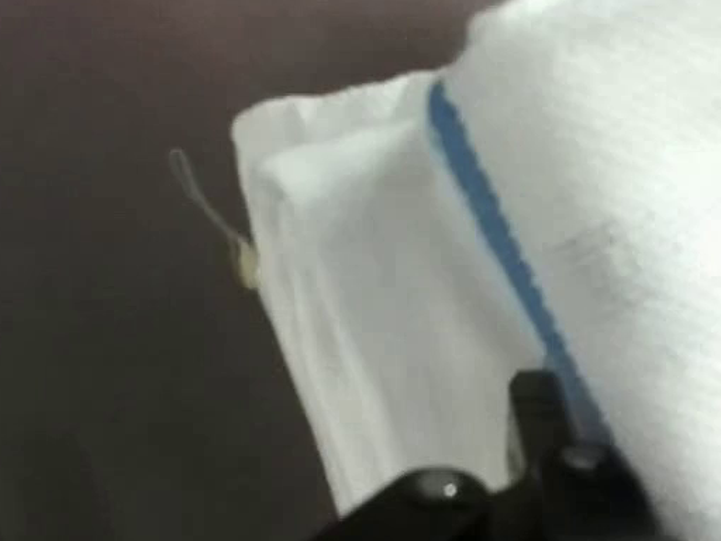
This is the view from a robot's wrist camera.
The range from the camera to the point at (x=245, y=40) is 276 millimeters.
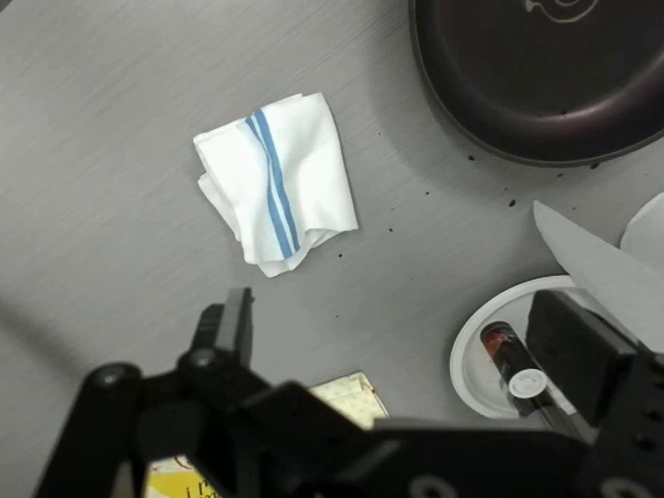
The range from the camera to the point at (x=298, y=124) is 474 millimeters.
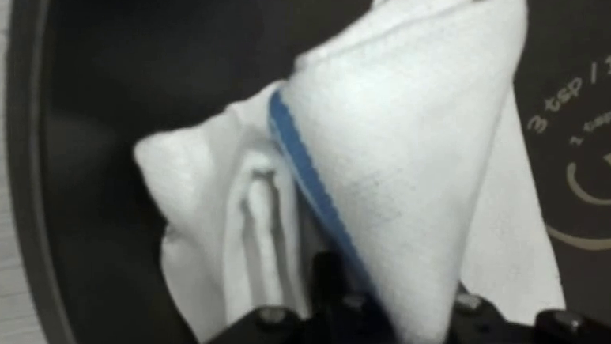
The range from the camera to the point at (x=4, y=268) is 176 millimeters.
